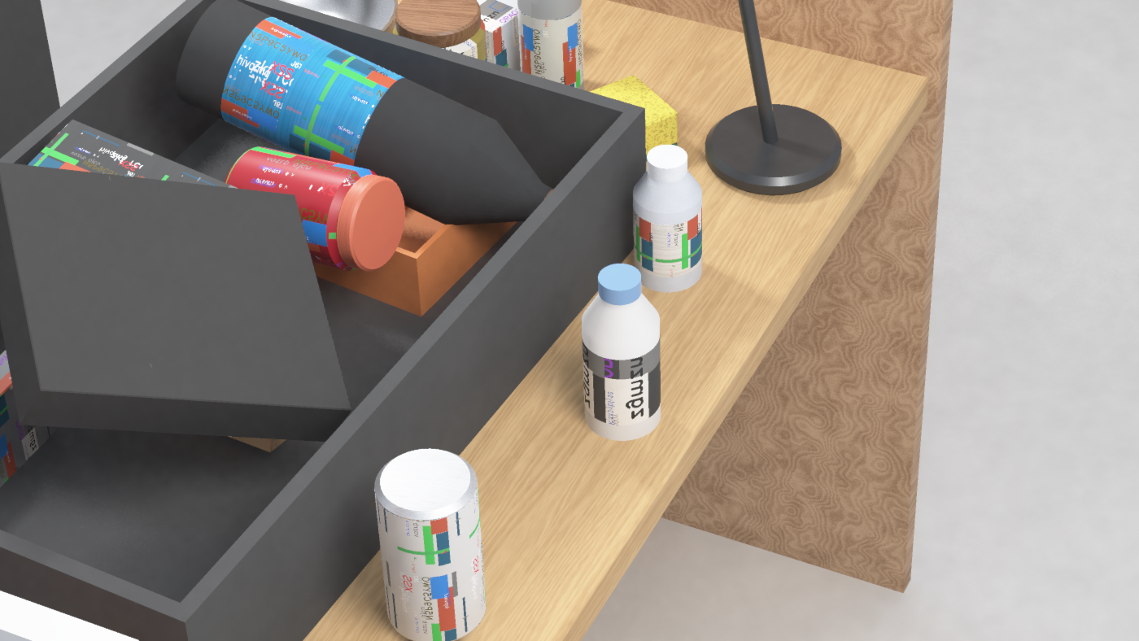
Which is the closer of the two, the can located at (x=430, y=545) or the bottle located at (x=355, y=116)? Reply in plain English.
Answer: Looks like the can.
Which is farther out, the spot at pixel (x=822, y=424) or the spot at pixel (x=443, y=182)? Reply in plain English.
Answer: The spot at pixel (x=822, y=424), it's more distant.
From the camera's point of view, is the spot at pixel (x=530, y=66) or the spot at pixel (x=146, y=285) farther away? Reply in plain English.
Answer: The spot at pixel (x=530, y=66) lies farther out.
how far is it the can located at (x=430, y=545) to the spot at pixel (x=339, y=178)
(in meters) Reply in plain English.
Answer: My estimate is 0.34 metres.
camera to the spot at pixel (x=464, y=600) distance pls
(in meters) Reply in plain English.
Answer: Its depth is about 1.75 metres.
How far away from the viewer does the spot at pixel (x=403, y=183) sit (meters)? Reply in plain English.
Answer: 2.00 metres from the camera.
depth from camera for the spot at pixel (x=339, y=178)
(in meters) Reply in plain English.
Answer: Roughly 1.93 metres.
